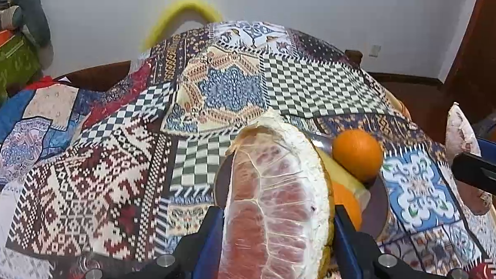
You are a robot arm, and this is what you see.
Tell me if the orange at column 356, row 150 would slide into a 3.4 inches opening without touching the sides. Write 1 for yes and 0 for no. 1
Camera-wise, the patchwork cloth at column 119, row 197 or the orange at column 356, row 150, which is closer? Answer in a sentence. In the comparison between the patchwork cloth at column 119, row 197 and the orange at column 356, row 150, the closer to the camera is the patchwork cloth.
